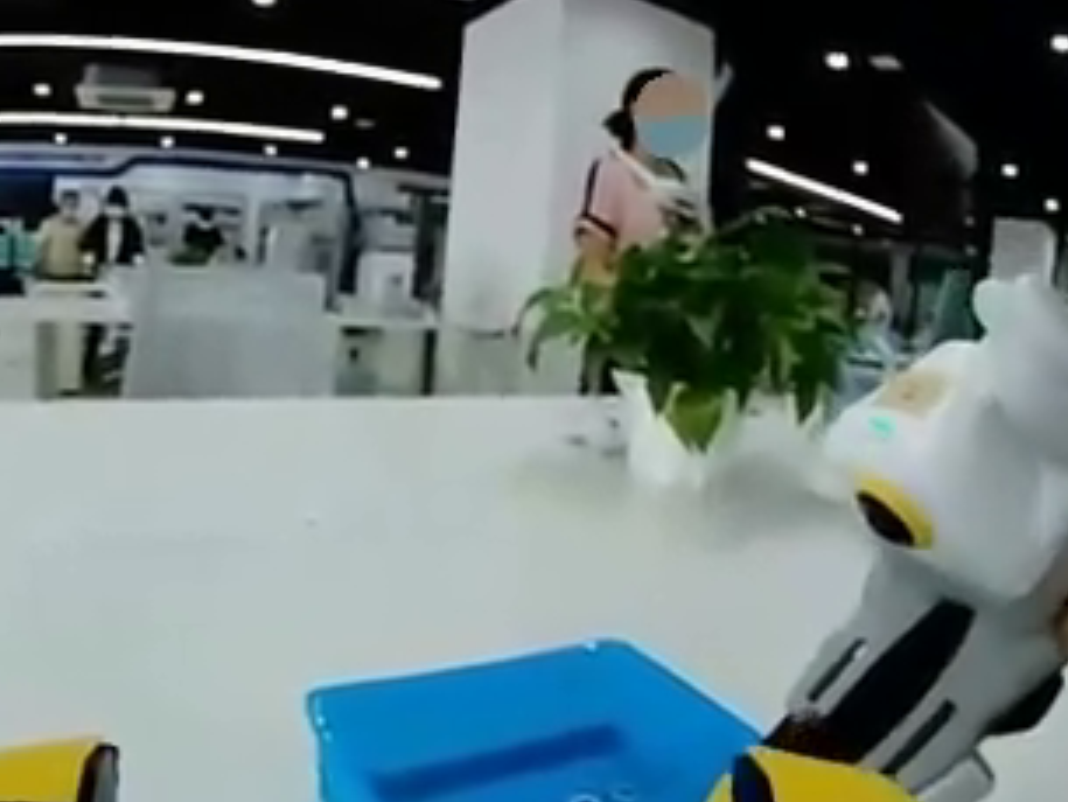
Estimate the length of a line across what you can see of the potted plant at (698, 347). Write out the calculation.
Actual size ≈ 22.2 cm
Endpoints: (640, 249), (742, 421)
Size in pixels = sqrt((742 - 640)^2 + (421 - 249)^2) = 200 px
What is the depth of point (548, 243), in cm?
303.9
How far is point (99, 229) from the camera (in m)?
4.677
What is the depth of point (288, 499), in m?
0.707
